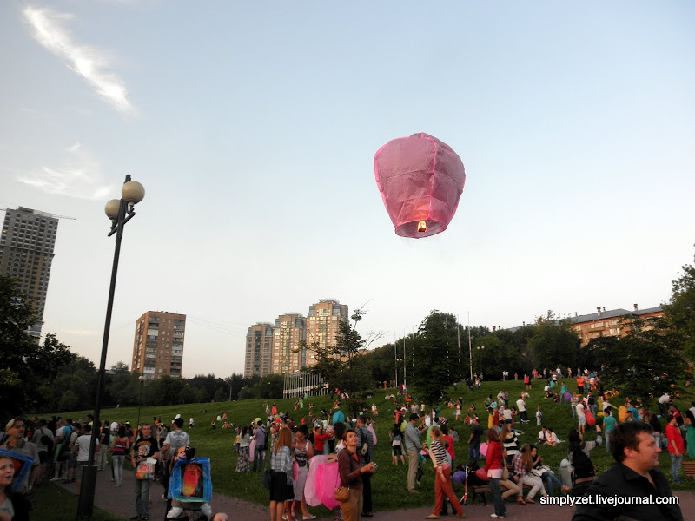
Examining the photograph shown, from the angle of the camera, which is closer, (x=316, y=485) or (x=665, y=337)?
(x=316, y=485)

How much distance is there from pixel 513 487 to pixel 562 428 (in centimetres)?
1420

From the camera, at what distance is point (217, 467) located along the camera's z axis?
61.8 feet

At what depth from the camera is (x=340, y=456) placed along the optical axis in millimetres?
7027

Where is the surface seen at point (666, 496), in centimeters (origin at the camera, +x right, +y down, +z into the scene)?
(202, 149, 305)

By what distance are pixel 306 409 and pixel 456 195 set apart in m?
36.7

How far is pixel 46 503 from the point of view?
11.3 metres

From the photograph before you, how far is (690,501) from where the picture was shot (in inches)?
419

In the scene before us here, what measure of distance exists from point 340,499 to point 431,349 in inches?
711

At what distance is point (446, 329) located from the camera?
26625mm

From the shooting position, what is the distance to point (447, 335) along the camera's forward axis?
26.4 metres

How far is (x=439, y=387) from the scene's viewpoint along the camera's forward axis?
24.1 metres

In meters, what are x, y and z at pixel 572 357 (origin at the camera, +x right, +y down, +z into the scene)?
(30.18, 12.97, 64.75)

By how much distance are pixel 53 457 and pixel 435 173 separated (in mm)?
16098

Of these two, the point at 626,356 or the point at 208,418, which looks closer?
the point at 626,356

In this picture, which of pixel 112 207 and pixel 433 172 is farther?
pixel 112 207

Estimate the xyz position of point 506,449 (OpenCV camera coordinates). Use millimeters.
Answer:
(4081, 4837, 12383)

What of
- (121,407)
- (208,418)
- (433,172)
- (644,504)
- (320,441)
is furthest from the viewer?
(121,407)

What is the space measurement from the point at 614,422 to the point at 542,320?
61.8 m

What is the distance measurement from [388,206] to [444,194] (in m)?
0.86

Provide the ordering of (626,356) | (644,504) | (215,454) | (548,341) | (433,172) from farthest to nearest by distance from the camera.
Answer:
(548,341) > (215,454) > (626,356) > (433,172) > (644,504)

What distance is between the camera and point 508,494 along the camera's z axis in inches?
422

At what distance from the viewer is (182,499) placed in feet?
22.3
